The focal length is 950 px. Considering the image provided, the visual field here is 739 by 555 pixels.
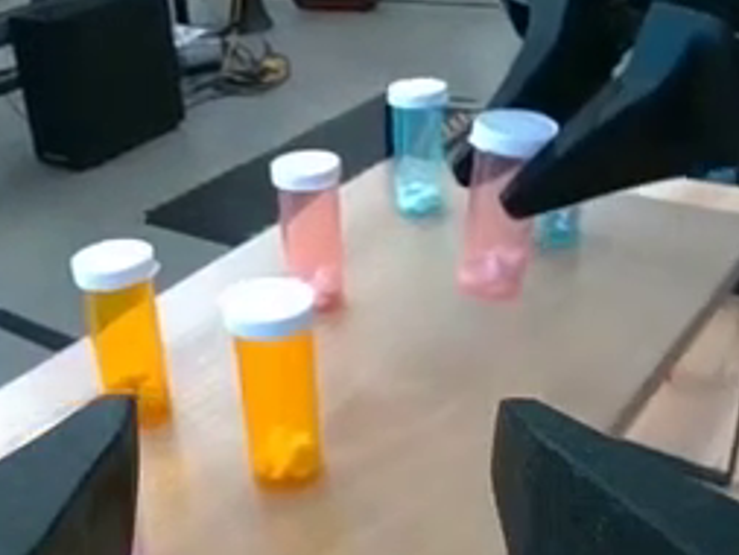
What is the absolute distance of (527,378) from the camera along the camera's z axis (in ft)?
1.103

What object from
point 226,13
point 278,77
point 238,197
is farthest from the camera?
point 226,13

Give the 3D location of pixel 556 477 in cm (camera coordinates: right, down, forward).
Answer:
(1.7, 1.9, 9.3)

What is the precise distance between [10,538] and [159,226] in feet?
9.282

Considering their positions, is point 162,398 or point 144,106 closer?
point 162,398

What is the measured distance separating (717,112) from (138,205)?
2.798 m

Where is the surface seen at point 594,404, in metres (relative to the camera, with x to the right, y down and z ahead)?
(0.072, 0.042, 0.321)

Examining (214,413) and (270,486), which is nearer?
(270,486)

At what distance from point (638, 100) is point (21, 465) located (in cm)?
25.7

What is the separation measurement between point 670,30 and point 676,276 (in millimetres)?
121

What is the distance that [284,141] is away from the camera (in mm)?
3405

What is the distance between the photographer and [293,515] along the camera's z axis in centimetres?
27.7

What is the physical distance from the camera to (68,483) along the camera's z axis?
0.255 feet

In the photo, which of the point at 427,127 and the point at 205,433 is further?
the point at 427,127

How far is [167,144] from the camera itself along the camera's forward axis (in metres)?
3.452

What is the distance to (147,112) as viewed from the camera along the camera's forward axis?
343.8cm

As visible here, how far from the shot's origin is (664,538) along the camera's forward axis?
0.250 feet

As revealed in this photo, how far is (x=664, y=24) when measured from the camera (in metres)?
0.308

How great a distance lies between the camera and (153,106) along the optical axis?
11.356ft

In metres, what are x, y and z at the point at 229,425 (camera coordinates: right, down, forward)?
(-0.048, 0.050, 0.317)

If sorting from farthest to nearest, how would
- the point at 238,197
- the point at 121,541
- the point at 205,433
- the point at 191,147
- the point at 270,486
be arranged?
the point at 191,147, the point at 238,197, the point at 205,433, the point at 270,486, the point at 121,541

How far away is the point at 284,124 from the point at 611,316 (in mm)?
3278

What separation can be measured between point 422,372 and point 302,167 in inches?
3.56
